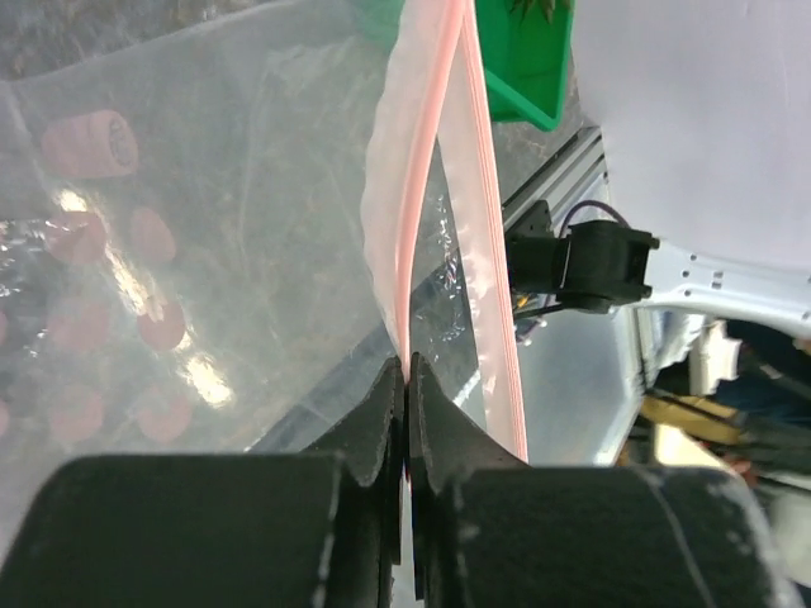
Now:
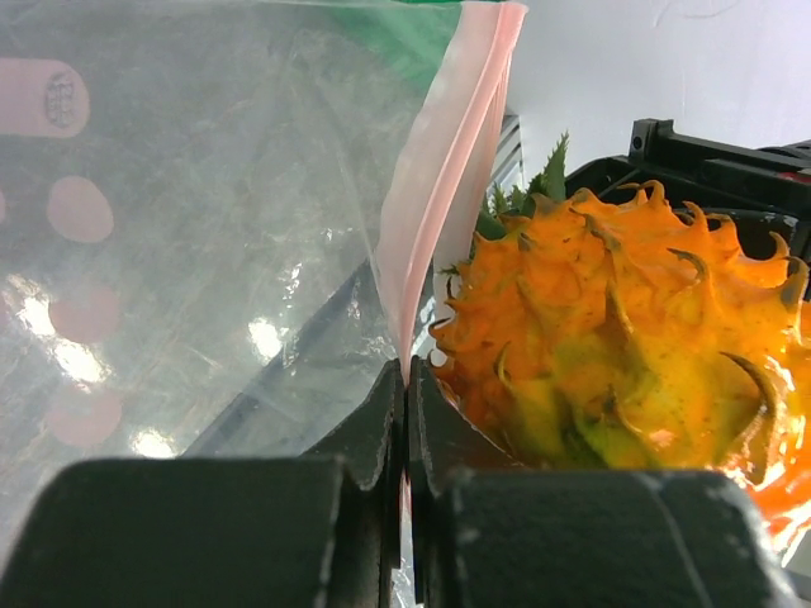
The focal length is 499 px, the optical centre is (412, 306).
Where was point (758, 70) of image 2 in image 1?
out of view
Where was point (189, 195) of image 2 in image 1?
[249, 215]
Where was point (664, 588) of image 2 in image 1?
on the gripper
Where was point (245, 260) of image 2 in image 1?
[305, 272]
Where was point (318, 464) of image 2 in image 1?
on the gripper
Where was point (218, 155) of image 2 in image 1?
[275, 177]
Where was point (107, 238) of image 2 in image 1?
[177, 257]
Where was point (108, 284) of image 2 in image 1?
[180, 297]
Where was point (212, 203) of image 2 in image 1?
[271, 221]
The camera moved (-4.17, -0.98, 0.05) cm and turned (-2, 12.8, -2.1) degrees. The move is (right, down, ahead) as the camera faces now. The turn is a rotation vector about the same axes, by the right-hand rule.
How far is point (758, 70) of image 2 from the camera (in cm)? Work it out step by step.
Same point in image 1: out of view, so can't triangulate
Depth ≈ 56.9 cm
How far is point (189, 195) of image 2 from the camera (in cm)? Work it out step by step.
Same point in image 1: (249, 215)
Lens distortion: small
With the camera's turn undone = (249, 215) rotated by (2, -12.8, 2.1) degrees = (116, 177)
Shift in x = 116 - 189 = -73 px
Pixels from centre = 116 - 412 = -296 px
Depth = (focal length * move right - pixels from centre * move ahead) / shift = (499 * (-4.17) - (-296) * 0.05) / (-73) = (-2080.83 - (-14.8)) / (-73) = -2066.03 / (-73) = 28.3 cm
